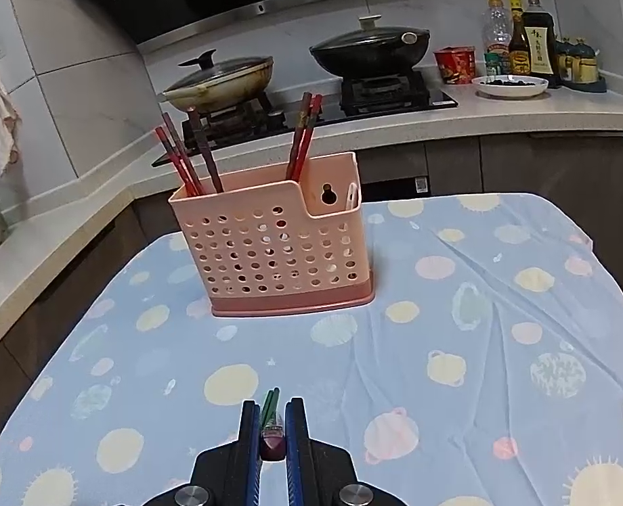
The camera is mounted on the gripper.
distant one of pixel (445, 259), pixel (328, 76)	Pixel (328, 76).
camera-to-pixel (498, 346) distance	33.8 centimeters.
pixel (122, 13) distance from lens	109.5 centimeters.
